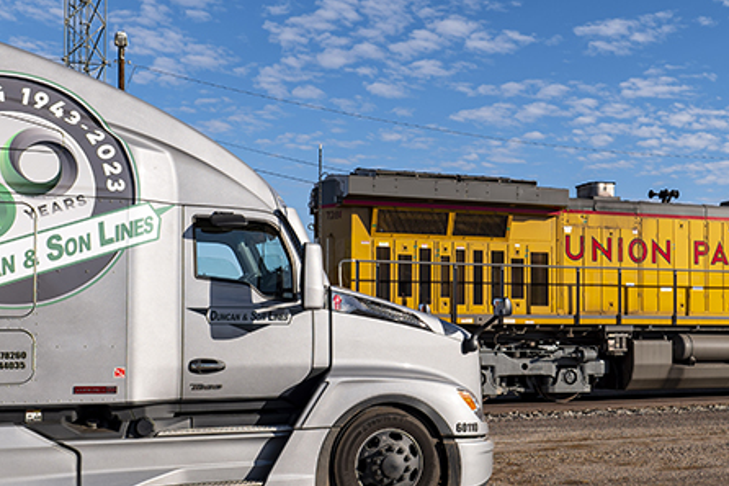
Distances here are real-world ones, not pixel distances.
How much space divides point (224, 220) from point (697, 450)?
6294 mm

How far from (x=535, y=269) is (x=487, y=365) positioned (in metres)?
1.99

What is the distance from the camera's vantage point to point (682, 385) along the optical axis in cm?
1581

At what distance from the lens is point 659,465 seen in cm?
885

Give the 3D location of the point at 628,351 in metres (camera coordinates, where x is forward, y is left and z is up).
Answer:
(15.31, -4.68, -1.92)

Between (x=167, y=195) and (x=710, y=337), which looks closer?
(x=167, y=195)

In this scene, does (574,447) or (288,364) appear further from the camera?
(574,447)

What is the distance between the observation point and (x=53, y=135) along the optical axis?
6015mm

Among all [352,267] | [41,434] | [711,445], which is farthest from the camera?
[352,267]

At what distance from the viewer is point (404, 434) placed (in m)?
6.60

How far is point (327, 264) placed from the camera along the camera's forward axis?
13.8 m

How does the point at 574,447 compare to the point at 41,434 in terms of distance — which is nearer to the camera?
the point at 41,434

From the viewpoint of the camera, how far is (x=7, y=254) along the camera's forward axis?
5.91 metres

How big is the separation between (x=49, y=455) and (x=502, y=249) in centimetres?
1027

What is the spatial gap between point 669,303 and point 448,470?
1052cm

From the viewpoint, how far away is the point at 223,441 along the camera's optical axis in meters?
6.24

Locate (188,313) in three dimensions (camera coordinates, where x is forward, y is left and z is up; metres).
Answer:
(6.34, 1.20, -0.48)

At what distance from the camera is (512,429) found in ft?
38.1

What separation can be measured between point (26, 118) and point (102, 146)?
1.59ft

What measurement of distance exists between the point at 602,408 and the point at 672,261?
3.59m

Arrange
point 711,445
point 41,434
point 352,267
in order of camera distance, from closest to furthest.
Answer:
point 41,434, point 711,445, point 352,267

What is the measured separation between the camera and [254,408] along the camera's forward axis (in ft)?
21.6

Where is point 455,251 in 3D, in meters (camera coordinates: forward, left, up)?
(14.89, -1.55, -0.14)
